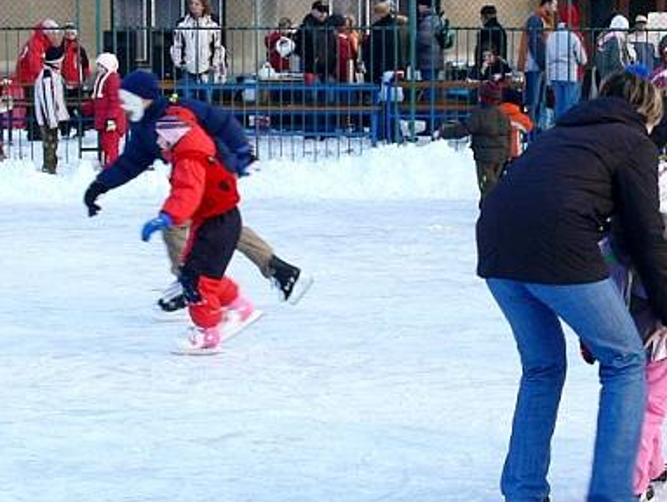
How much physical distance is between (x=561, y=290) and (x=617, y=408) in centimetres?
47

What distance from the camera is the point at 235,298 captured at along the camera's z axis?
9963mm

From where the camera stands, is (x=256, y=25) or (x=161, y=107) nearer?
(x=161, y=107)

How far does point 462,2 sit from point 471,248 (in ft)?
37.6

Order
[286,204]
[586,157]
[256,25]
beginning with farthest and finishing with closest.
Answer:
[256,25], [286,204], [586,157]

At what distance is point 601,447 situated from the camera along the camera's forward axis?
6.07 metres

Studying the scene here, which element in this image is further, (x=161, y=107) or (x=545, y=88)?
(x=545, y=88)

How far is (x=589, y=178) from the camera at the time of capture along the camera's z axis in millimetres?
5677

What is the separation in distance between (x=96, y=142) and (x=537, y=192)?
15448 millimetres

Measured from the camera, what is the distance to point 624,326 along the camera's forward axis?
19.2 feet

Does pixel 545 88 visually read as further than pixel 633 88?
Yes

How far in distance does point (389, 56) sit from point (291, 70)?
1.08 meters

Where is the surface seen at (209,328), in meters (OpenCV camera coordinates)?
(-0.61, 0.38, 9.66)

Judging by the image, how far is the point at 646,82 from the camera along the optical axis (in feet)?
19.3

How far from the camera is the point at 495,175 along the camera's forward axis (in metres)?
15.5

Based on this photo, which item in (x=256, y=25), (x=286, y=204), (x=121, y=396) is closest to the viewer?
(x=121, y=396)

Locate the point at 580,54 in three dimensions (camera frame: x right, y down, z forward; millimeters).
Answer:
(2550, -2021, 19971)

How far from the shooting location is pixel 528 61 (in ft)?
67.3

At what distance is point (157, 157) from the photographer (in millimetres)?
10063

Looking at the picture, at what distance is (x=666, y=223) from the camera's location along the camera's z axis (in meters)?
6.24

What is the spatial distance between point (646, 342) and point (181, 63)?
14.9m

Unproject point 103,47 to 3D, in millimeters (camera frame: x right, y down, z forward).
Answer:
(-2624, -2319, 22363)

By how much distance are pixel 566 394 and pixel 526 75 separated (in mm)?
12228
